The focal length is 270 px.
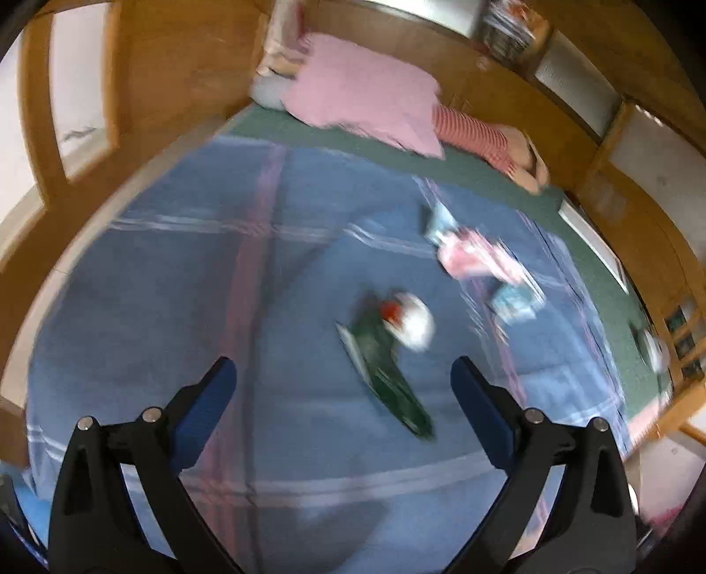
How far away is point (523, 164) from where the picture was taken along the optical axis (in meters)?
0.85

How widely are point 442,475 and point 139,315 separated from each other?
0.34 meters

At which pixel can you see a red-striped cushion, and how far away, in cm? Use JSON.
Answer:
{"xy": [472, 132], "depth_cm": 82.3}

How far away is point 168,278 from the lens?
25.5cm

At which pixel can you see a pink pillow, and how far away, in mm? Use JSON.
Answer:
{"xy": [366, 88], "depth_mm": 623}

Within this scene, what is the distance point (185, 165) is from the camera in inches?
15.57

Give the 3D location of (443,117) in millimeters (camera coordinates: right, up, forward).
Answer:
(363, 599, 793)

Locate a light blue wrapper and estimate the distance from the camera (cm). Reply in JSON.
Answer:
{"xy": [514, 304], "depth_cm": 34.1}

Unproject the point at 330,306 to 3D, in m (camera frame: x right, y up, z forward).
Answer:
(-0.013, -0.023, 0.291)

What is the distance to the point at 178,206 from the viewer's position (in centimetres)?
32.6

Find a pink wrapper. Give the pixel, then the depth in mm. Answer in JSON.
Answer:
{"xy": [472, 256], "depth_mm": 366}

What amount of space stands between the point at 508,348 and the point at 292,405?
0.29 m

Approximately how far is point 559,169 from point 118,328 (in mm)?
1991

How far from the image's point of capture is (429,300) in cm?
33.5

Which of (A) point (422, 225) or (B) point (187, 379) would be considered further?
(A) point (422, 225)

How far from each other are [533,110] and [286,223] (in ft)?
4.90

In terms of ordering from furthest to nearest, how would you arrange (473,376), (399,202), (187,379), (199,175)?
(399,202) > (199,175) > (187,379) > (473,376)

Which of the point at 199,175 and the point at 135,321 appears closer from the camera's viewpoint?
the point at 135,321

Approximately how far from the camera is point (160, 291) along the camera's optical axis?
24.3cm

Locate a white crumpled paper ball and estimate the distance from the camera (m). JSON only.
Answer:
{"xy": [414, 326], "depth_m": 0.273}

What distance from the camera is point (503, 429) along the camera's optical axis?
0.205 ft

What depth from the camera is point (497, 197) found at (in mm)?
669

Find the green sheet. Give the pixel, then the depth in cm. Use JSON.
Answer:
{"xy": [507, 176], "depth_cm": 86.1}
